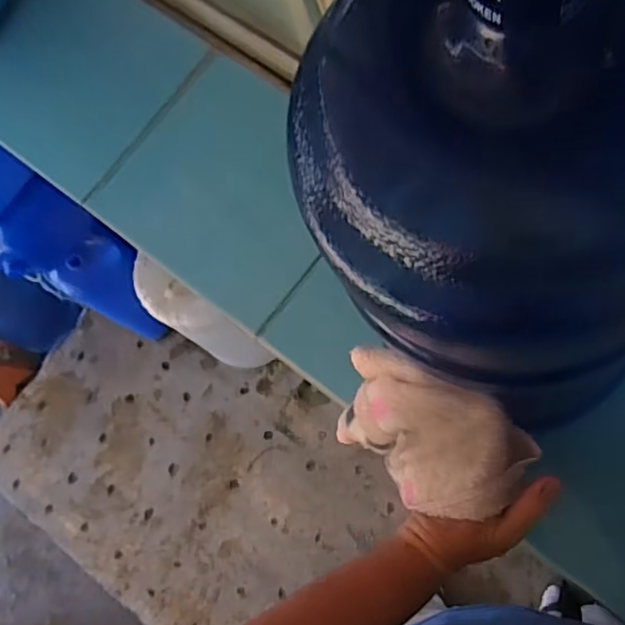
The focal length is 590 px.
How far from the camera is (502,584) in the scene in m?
1.33

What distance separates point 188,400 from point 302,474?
401 mm

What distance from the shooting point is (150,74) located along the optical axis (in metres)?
1.14

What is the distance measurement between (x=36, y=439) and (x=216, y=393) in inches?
21.93

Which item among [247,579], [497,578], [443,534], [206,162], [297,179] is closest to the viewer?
[297,179]

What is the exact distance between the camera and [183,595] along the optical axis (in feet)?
5.13

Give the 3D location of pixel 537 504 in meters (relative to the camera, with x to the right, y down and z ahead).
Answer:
(0.183, 0.156, 0.438)

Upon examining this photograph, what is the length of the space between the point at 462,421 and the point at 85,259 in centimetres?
133.0

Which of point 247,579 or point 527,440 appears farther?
point 247,579

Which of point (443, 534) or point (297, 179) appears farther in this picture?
point (443, 534)

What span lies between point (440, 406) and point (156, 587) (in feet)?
4.79

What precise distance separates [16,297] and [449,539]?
170.7 cm

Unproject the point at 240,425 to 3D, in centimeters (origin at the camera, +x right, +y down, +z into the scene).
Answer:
(-19.0, 33.3, 170.3)

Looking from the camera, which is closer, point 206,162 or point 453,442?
point 453,442

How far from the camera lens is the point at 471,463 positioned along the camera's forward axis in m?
0.43

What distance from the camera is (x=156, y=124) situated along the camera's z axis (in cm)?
90.1

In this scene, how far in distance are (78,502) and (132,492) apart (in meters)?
0.15

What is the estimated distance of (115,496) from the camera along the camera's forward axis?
68.43 inches

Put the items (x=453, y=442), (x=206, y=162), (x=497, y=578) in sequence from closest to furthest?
(x=453, y=442), (x=206, y=162), (x=497, y=578)

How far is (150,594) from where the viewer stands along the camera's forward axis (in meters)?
1.59

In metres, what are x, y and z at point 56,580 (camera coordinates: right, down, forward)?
(-0.763, 0.831, 1.851)

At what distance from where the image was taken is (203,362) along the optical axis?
1809 mm

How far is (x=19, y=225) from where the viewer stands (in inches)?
56.29
